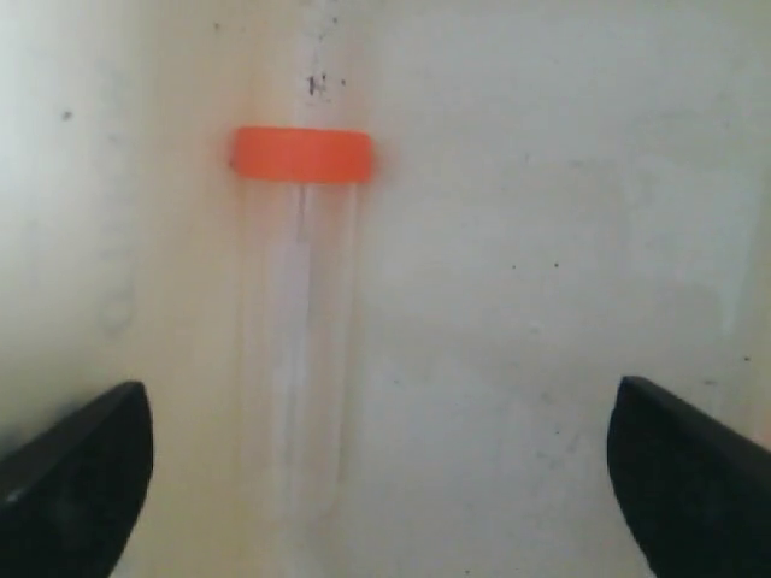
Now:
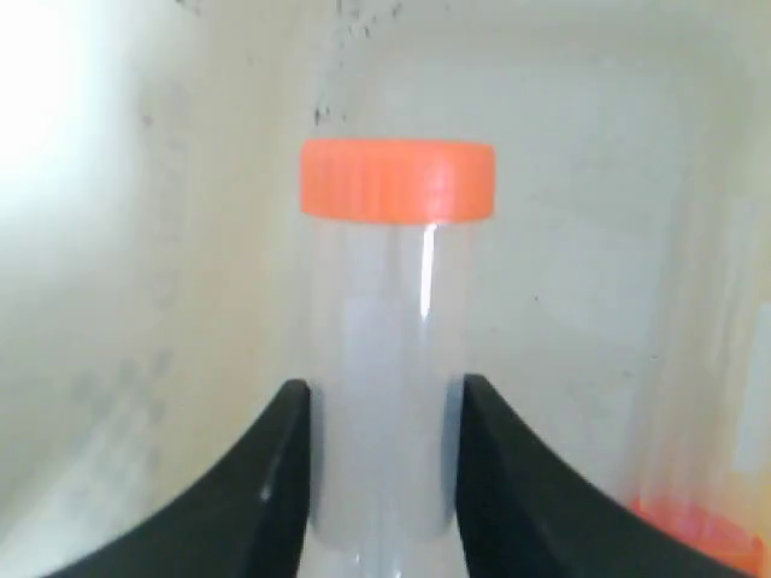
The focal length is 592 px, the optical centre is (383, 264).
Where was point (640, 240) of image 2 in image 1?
[678, 203]
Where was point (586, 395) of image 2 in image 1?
hidden
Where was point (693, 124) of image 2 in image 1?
[734, 47]
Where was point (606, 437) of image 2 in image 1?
hidden
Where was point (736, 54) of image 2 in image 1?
out of view
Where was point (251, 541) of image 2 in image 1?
on the gripper
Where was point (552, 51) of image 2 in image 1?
out of view
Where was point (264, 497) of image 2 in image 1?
on the gripper
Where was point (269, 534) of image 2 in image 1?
on the gripper
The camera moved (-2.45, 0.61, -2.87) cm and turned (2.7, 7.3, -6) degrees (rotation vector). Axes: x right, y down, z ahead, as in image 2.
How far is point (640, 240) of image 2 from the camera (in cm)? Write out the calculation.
In image 1: (678, 203)
Lens distortion: small
Without the rotation = (678, 203) rotated by (-2.7, -7.3, 6) degrees = (592, 259)
Shift in x = 592 - 640 = -48 px
Pixels from centre = 592 - 383 = 209 px
Depth = (focal length * move right - pixels from centre * move ahead) / shift = (592 * (-2.45) - 209 * (-2.87)) / (-48) = (-1450.4 - (-599.83)) / (-48) = -850.57 / (-48) = 17.7 cm
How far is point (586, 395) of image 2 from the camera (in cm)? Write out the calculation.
In image 1: hidden, so can't triangulate
Estimated depth ~ 18.3 cm
